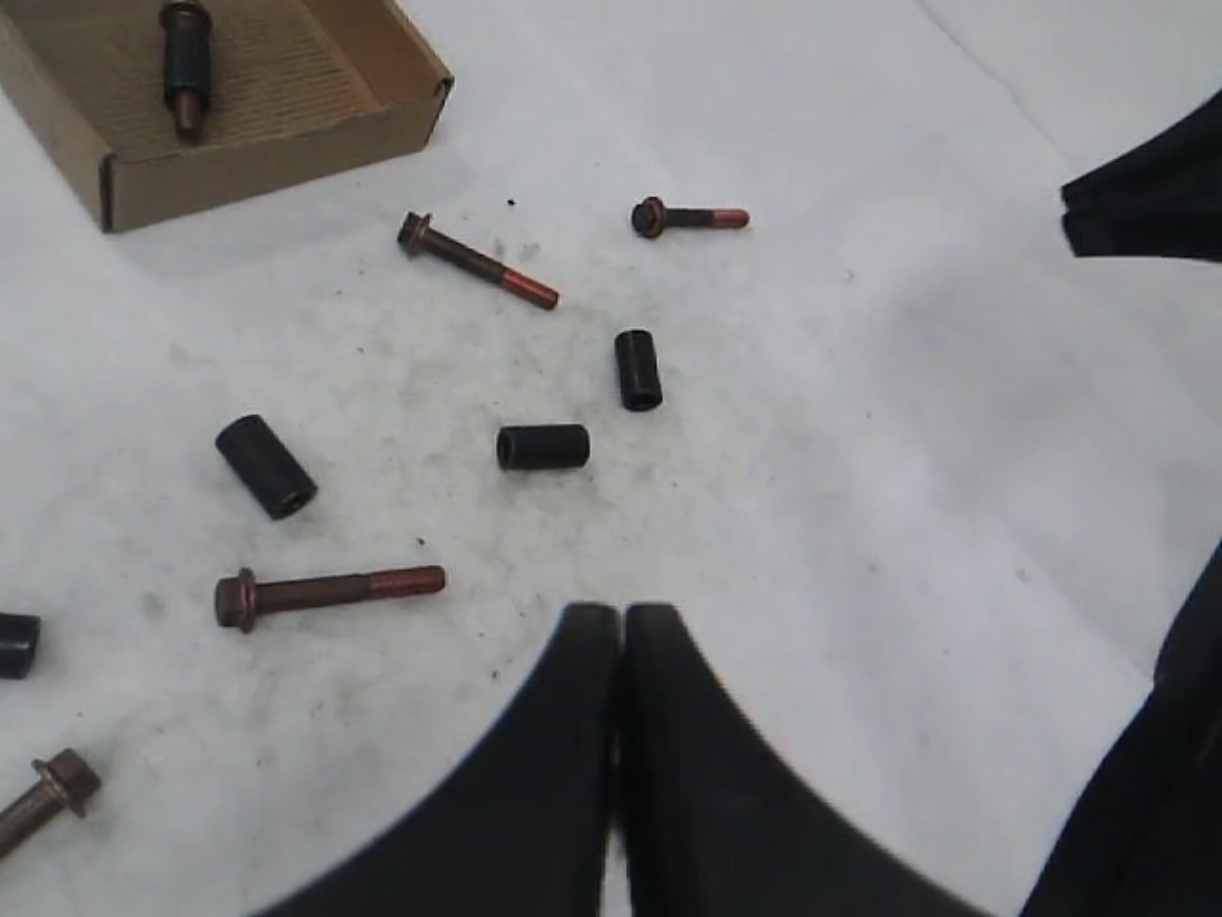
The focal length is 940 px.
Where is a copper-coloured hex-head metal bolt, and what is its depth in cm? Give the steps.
Location: (417, 237)
Edge pixels: (401, 227), (545, 285)
Span in the image = √((545 - 401)² + (285 - 227)²) = 155 px
True span ≈ 6.7 cm
Distance = focal length × true span / span in the image = 940 × 6.7 / 155 = 40.6 cm
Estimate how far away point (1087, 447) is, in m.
0.537
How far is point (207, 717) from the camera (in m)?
0.286
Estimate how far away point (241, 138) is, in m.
0.402
